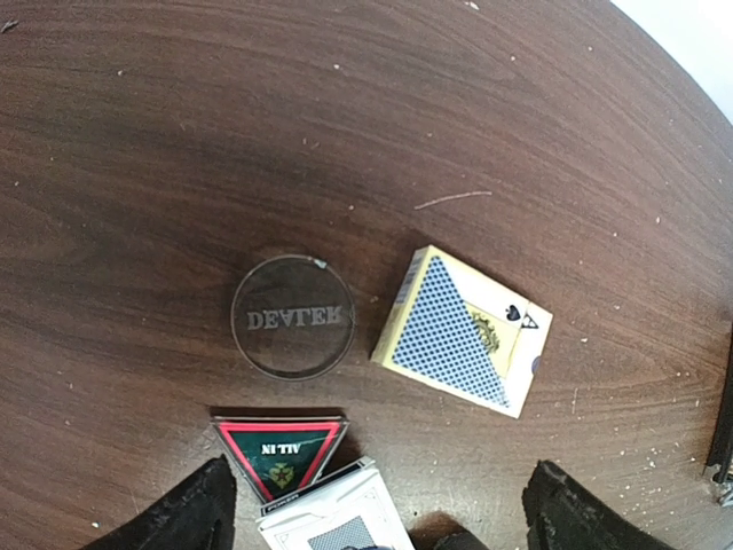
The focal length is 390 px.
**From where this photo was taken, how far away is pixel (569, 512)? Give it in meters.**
It's roughly 0.068 meters from the lens.

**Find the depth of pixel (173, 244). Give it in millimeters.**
It's about 172 millimeters away.

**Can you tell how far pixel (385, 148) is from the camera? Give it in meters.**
The depth is 0.211 meters.

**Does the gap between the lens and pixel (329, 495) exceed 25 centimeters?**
nope

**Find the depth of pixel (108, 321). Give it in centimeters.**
That's 15.9 centimeters.

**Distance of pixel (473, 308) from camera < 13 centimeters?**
nope

